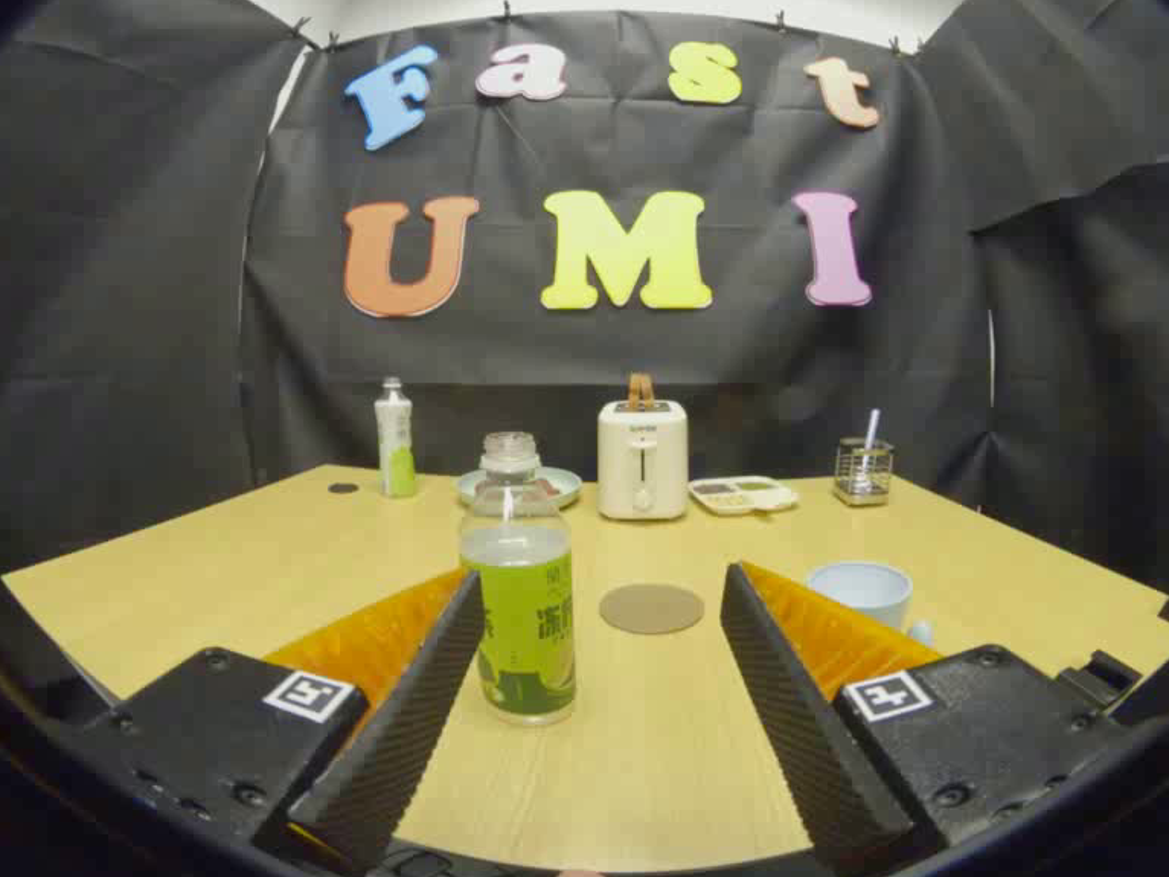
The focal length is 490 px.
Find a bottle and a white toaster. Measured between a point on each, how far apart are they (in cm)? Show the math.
Bottle: at (511, 528), depth ~ 22.7 cm
White toaster: at (639, 433), depth ~ 65.2 cm
Gap across the image ~ 8.7 cm
Depth gap = 65.2 - 22.7 = 42.5 cm
Total distance = sqrt(gap across the image**2 + depth gap**2) = sqrt(8.7**2 + 42.5**2) = 43.4 cm
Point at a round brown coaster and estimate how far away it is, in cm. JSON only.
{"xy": [646, 609], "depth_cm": 38.2}
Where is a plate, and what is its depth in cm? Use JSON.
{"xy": [566, 482], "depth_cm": 80.4}
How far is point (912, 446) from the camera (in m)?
0.91
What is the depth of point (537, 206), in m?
0.90
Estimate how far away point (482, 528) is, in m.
0.23
